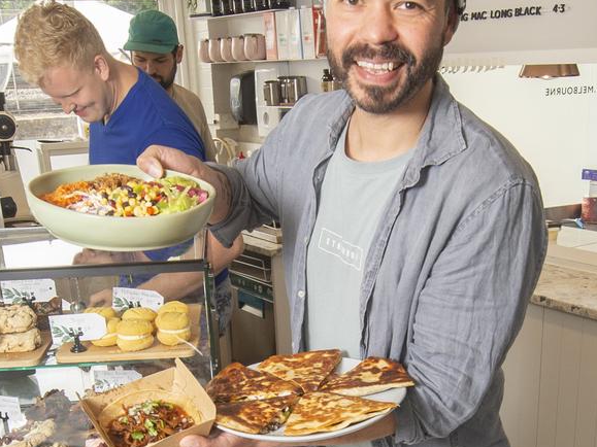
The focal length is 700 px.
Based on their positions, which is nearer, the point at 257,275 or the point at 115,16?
the point at 257,275

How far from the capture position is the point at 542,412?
2771mm

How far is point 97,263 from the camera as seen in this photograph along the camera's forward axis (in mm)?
1460

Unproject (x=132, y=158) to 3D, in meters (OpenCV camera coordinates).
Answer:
(-0.55, -0.22, 2.29)

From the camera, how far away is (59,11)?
2.24 m

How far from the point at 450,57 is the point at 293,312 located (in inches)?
98.0

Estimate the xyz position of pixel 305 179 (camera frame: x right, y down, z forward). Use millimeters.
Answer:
(14, -96, 1550)

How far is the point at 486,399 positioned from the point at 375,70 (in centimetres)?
69

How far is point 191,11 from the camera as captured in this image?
5.85m

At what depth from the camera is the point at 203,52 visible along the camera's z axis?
5400 mm

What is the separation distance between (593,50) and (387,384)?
2.40 m

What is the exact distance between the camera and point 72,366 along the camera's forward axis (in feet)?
4.95

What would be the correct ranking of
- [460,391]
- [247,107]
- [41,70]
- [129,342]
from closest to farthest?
[460,391]
[129,342]
[41,70]
[247,107]

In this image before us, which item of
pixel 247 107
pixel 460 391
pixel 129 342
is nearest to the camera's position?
pixel 460 391

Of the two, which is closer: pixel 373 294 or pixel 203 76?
pixel 373 294

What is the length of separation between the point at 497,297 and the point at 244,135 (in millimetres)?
4589

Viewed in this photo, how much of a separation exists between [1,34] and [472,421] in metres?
4.84

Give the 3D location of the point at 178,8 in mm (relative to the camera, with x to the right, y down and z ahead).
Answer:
(-1048, -1867, 6056)

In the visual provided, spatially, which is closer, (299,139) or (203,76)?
(299,139)

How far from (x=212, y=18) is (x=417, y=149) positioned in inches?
161

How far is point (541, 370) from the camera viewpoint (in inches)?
109

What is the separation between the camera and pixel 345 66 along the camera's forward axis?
1.32 m

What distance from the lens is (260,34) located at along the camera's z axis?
196 inches
